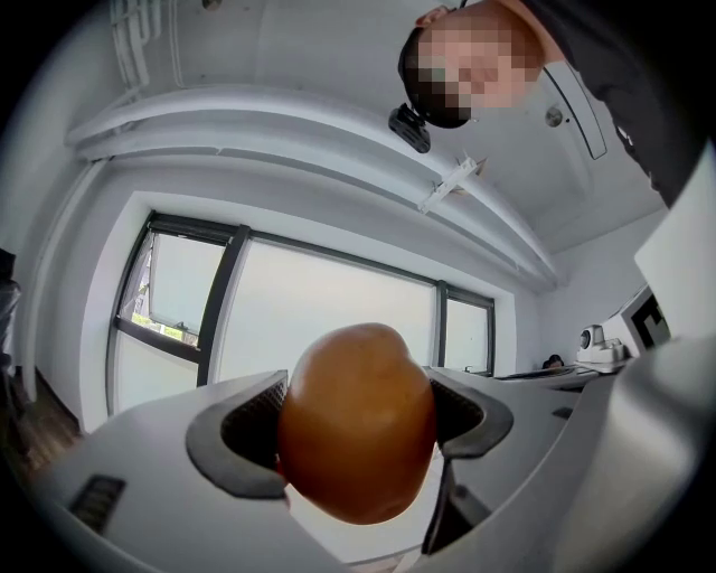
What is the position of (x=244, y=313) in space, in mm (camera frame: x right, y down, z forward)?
(-715, 165, 945)

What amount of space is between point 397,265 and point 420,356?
776mm

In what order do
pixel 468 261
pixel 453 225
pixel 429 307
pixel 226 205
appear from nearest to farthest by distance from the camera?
pixel 226 205
pixel 453 225
pixel 468 261
pixel 429 307

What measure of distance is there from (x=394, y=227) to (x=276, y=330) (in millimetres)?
1002

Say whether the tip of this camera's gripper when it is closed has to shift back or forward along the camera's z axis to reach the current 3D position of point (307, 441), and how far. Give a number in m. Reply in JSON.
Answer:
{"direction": "back", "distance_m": 0.052}

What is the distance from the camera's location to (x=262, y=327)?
3.178 ft

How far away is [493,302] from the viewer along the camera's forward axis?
1.654 m

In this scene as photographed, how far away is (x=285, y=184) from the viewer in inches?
33.89

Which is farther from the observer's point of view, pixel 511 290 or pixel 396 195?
pixel 511 290

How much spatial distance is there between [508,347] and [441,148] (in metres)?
1.915

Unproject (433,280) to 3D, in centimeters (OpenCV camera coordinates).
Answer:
(67.6, -6.6, 143.4)

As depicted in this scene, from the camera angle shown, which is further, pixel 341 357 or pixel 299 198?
pixel 299 198

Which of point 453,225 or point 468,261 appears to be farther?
point 468,261

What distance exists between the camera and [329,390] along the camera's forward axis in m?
0.064

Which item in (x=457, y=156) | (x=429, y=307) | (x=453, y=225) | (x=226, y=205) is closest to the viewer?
(x=457, y=156)

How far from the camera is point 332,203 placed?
934 mm

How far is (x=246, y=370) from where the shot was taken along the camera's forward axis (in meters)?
0.874

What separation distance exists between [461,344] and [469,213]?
3.882 ft

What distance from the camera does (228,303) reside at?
89.6 cm

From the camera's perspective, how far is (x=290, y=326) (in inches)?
40.61

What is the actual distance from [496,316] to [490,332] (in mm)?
203

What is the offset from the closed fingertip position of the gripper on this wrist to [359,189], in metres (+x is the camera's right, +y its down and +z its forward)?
(0.003, -0.637, 0.810)

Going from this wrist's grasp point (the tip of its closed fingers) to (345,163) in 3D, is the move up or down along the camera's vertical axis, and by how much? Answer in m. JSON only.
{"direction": "up", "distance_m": 0.654}

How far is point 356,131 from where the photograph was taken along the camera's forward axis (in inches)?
21.63

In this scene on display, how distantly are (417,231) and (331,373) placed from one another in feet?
3.971

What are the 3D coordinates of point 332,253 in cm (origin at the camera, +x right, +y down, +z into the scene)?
(-17.7, -24.3, 117.1)

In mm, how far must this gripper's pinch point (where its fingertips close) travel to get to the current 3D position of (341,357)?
45
